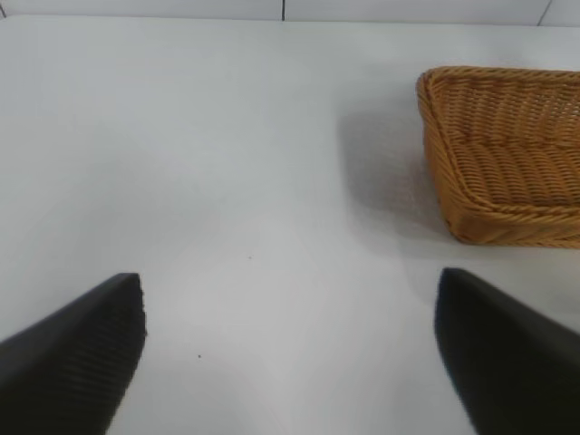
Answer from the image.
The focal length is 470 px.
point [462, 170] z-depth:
493 millimetres.
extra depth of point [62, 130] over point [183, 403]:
172 millimetres.
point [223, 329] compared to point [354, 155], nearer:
Point [223, 329].
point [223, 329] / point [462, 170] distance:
295 millimetres.
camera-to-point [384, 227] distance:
446 millimetres.
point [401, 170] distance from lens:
498 millimetres.
